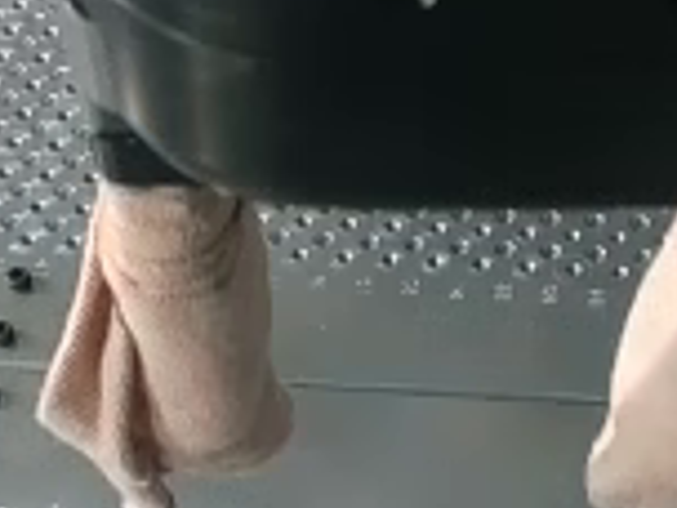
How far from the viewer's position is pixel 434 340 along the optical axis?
0.559 meters

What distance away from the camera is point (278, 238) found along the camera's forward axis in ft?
1.975

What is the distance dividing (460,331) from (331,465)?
85mm

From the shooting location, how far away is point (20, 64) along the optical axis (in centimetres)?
67.9

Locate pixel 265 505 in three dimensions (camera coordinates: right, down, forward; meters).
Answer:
(-0.028, 0.095, 0.507)

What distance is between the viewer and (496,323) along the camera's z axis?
564 mm

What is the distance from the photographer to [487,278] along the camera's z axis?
22.87 inches

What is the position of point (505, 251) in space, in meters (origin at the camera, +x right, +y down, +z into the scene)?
(0.073, -0.001, 0.592)

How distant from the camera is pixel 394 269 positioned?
58.6 cm

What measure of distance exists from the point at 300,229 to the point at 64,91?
0.485ft

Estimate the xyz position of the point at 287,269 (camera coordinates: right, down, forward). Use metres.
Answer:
(-0.022, 0.007, 0.587)

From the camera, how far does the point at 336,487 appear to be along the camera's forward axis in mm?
511

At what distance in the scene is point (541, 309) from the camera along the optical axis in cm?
56.9

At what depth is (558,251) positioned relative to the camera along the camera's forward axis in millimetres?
591
